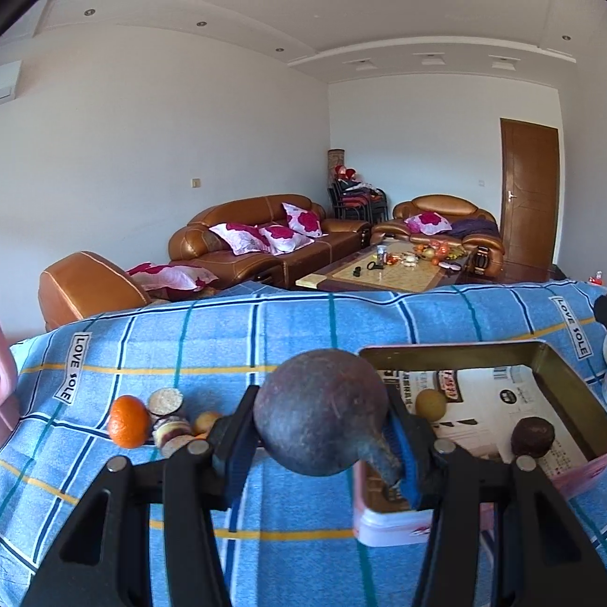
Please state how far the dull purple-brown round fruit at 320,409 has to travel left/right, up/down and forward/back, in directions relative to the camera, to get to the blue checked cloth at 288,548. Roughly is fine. left 2 centimeters, down 11 centimeters, forward 4 centimeters
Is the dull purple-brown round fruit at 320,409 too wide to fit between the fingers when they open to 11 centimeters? nope
